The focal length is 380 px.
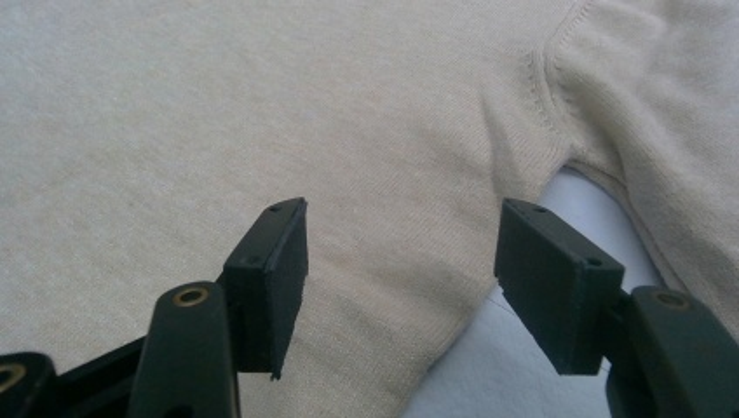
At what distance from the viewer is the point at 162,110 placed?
17.1 cm

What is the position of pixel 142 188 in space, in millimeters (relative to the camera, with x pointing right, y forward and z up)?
(-89, 147, 8)

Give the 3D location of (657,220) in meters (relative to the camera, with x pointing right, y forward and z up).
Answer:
(0.105, 0.136, -0.004)

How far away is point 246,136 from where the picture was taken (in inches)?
6.48

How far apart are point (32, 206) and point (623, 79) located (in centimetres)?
25.9

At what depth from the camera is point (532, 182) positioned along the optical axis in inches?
5.67

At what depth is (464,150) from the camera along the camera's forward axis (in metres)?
0.16

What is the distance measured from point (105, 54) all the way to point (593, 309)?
0.23 m

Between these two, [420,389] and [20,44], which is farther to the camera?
[20,44]

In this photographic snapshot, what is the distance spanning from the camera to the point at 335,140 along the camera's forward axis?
0.541 ft

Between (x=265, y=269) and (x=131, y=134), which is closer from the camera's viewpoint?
(x=265, y=269)

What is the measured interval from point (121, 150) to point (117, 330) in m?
0.08

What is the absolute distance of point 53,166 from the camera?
0.15 m

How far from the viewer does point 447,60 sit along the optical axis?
0.20 m

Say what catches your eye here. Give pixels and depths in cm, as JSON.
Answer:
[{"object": "fabric", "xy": [262, 105], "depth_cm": 17.5}]

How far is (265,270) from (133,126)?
0.14 meters

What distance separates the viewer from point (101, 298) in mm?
123
